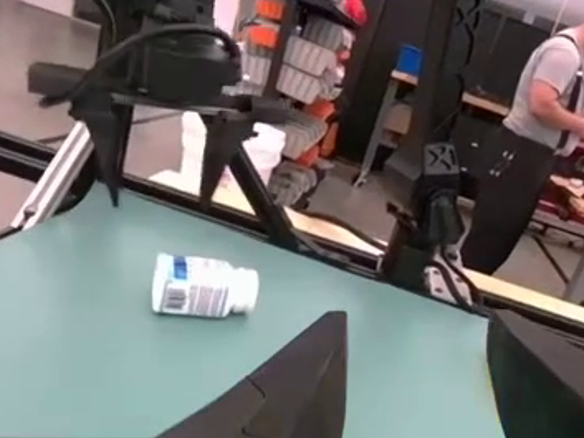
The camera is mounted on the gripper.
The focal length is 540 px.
The range from the camera to the point at [156, 215] is 0.62 metres.
The estimated depth of the point at [538, 425] from the camera is 0.08 metres.
Between the point at [201, 336] and the point at [58, 228], the one closer to the camera is the point at [201, 336].
The camera is separated from the point at [373, 299] by 0.57 metres.
The scene depth at the point at [444, 242] is 0.59 metres.
The z-distance from the camera to the point at [153, 192] is 0.67 metres.
